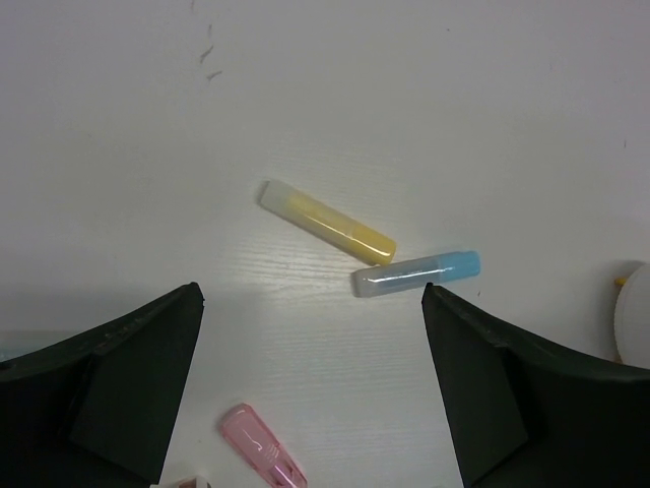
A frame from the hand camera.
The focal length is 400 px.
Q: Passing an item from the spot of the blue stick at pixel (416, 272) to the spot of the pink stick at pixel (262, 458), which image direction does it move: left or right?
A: left
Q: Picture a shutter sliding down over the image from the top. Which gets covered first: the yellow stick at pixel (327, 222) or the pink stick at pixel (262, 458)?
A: the yellow stick
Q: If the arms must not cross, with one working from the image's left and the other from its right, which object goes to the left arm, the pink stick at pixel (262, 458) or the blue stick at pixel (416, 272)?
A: the pink stick
